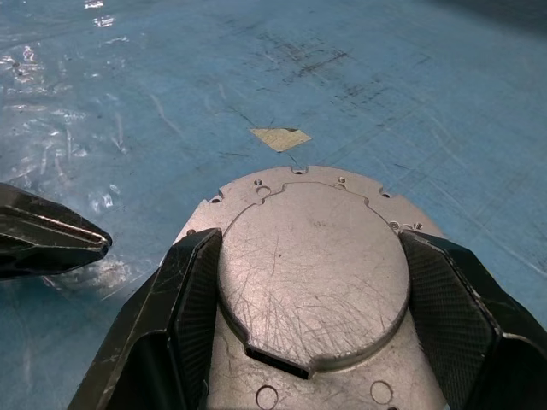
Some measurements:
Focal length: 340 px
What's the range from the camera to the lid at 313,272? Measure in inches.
Somewhere near 3.6 in.
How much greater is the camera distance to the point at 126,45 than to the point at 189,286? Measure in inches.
Roughly 7.6 in.
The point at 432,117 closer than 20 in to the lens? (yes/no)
yes
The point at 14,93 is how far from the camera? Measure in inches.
Somewhere near 8.6 in.
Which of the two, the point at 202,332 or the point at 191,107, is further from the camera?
Farther: the point at 191,107
